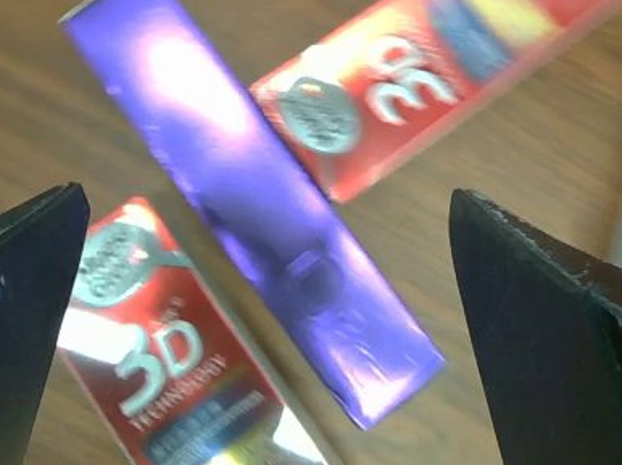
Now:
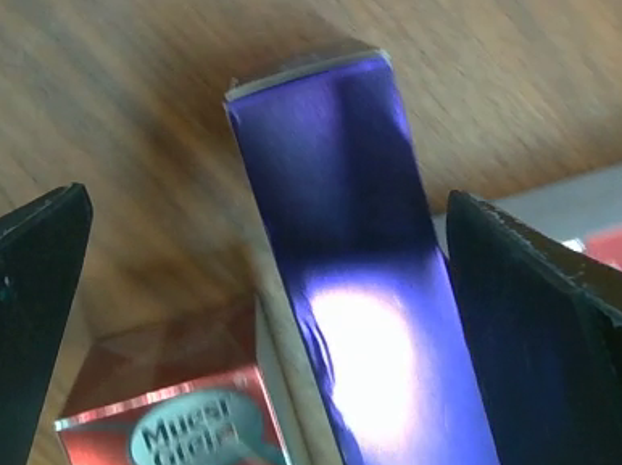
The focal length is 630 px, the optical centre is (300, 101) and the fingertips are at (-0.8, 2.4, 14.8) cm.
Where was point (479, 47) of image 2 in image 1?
out of view
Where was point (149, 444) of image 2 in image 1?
[87, 279]
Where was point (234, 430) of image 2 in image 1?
[140, 248]
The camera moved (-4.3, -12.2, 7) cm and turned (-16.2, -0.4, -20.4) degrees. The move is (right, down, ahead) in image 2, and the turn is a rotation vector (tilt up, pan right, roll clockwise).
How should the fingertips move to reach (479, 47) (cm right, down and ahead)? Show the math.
In image 1: out of view, so can't triangulate
Depth by eye ≈ 19.4 cm
Right of the camera = (x − centre x) × depth ÷ focal length = (479 − 300) × 19.4 ÷ 630 = 5.5 cm
Down from the camera = (y − centre y) × depth ÷ focal length = (47 − 101) × 19.4 ÷ 630 = -1.7 cm
From the fingertips = (right, down, depth) − fingertips = (5.5, -1.7, 19.4) − (-0.8, 2.4, 14.8) = (6.3, -4.1, 4.6) cm
Between the fingers? no
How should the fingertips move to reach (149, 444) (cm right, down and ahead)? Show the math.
In image 1: (87, 279)
Lens distortion: small
With the camera's turn undone = (87, 279) rotated by (16.2, 0.4, 20.4) degrees = (80, 18)
Disparity in y = 18 − 444 = -426 px
Pixels from centre = 18 − 101 = -83 px
Depth = (focal length × move down − pixels from centre × move ahead) ÷ disparity = (630 × (-12.2) − (-83) × 7) ÷ (-426) = (-7686 − (-581)) ÷ (-426) = -7105 ÷ (-426) = 16.7 cm
Right of the camera = (x − centre x) × depth ÷ focal length = (149 − 300) × 16.7 ÷ 630 = -4.0 cm
Down from the camera = (y − centre y) × depth ÷ focal length = (444 − 101) × 16.7 ÷ 630 = 9.1 cm
From the fingertips = (right, down, depth) − fingertips = (-4.0, 9.1, 16.7) − (-0.8, 2.4, 14.8) = (-3.2, 6.7, 1.9) cm
Between the fingers? no
